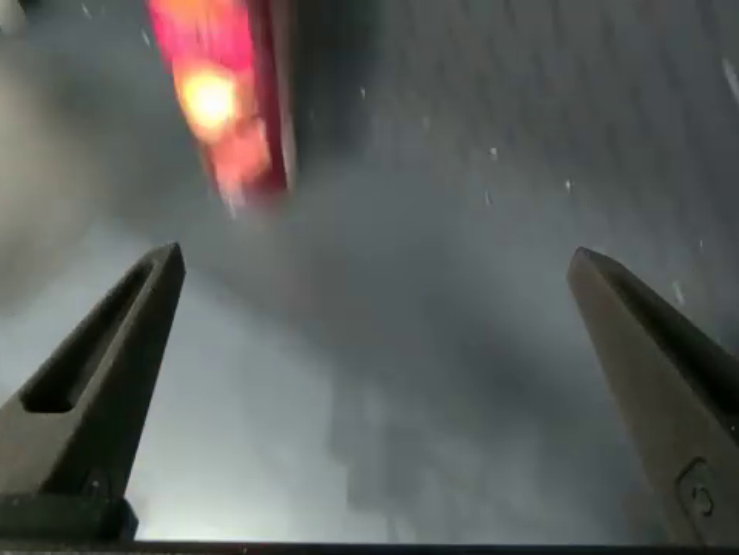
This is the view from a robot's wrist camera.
**How far apart are the surface at [459, 187] and the surface at [174, 430] in real space, point to point?
A. 25.0 cm
B. 39.8 cm**
A

**From this vantage point, how far off is the surface at [459, 187]?
A. 36.7 cm
B. 52.4 cm**
A

**Need depth of the surface at [60, 270] from the camera.
A. 18.0 cm
B. 9.8 cm
C. 33.0 cm**
C

**Taking 45 cm as the threshold, is the surface at [174, 430] beyond it from the camera?
A. Yes
B. No**
B

**What is the true 3D distance from the surface at [219, 520] to the surface at [353, 301]?
A. 6.8 cm
B. 15.1 cm
C. 10.2 cm**
B

